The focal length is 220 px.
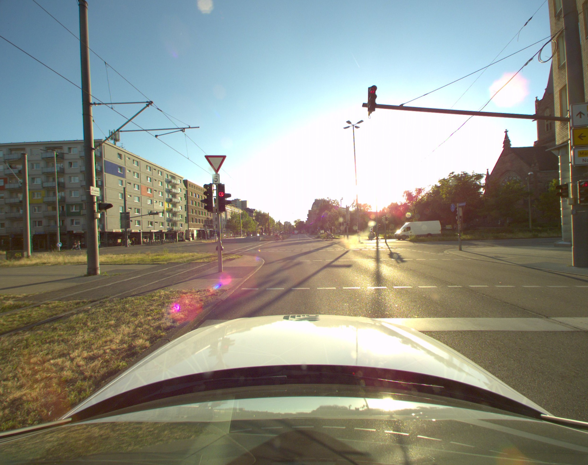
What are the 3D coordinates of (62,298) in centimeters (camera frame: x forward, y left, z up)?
(575, 617, -175)

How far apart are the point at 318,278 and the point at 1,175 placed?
232 feet

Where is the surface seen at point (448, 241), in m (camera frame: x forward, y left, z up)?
(24.52, -16.74, -1.17)

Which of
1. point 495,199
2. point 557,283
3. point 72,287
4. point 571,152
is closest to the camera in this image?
point 557,283

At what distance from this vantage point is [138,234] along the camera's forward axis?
5272cm

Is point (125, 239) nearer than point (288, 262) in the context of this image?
No

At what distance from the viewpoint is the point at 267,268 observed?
947cm

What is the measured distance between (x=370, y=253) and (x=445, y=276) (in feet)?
24.6

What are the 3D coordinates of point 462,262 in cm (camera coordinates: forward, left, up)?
(1066, -797, -147)

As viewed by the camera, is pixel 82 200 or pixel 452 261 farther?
pixel 82 200

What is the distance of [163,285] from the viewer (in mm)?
6816

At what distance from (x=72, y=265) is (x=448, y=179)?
54.5 meters

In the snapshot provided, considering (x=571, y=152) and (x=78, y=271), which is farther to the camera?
(x=78, y=271)

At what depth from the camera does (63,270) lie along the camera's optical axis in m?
10.2

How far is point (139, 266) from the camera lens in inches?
439

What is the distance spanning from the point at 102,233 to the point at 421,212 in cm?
8575

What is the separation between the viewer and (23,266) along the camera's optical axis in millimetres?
12355

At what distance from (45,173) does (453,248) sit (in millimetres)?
68388

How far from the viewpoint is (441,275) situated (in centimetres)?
735

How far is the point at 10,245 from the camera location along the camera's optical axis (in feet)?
127

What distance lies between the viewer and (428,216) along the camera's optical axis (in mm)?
69237

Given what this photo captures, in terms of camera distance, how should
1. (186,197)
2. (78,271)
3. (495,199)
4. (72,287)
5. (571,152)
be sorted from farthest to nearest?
(186,197) → (495,199) → (78,271) → (571,152) → (72,287)

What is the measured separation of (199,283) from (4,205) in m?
66.5
